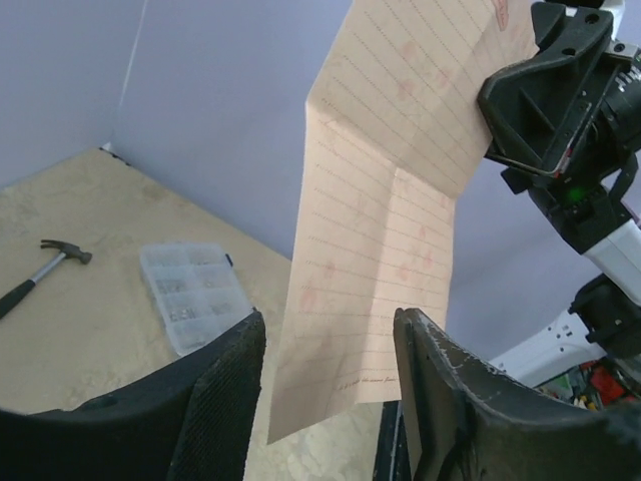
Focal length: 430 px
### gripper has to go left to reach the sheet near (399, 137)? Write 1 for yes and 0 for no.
0

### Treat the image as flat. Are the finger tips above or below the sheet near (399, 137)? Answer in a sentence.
The finger tips appear below the sheet near (399, 137) in the image.

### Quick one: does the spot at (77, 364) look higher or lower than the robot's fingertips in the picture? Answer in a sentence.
The spot at (77, 364) is lower in the picture.

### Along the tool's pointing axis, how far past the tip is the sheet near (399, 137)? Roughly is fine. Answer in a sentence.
Projected onto the approach axis, the distance from the fingertips to the sheet near (399, 137) comes to 0.08 m.

